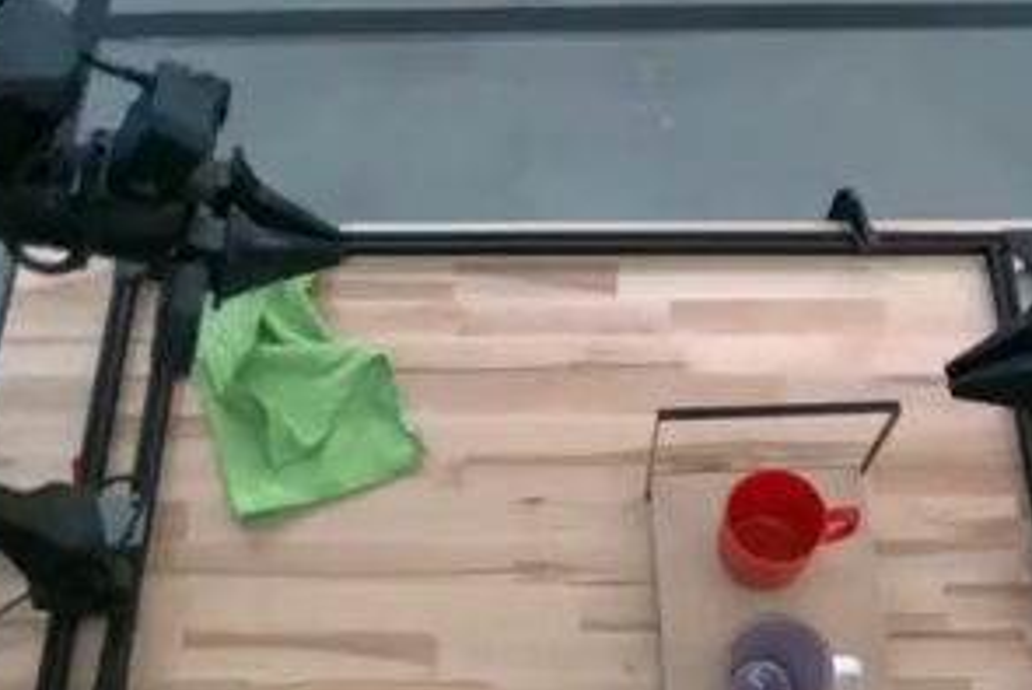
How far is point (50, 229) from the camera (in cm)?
56.5
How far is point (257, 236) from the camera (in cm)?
59.6
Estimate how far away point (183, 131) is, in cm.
53.6
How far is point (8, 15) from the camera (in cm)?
50.5
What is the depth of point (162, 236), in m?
0.58
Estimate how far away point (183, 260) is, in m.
0.55
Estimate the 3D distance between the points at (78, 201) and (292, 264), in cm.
11.4
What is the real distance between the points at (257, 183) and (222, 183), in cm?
1.9
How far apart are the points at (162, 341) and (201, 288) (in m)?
0.03
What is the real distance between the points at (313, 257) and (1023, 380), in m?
0.40
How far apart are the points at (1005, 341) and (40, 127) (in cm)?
51.8
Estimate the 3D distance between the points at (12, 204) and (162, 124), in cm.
9.3
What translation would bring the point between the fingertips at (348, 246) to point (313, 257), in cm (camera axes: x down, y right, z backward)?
0.8, -1.7, 1.6
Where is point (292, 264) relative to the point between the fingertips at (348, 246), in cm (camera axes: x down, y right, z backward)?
1.2, -2.8, 1.7
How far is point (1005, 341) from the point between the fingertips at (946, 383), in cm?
4.0
